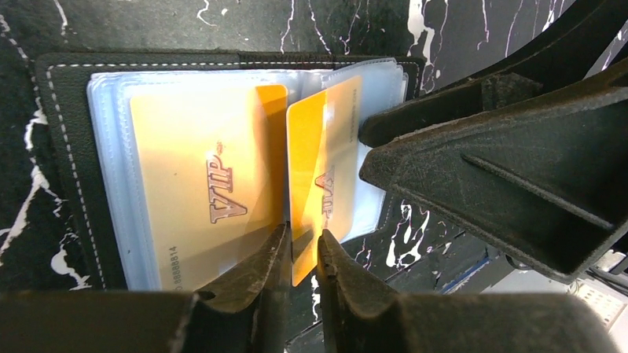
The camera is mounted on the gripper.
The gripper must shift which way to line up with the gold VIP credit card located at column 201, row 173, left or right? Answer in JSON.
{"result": "left"}
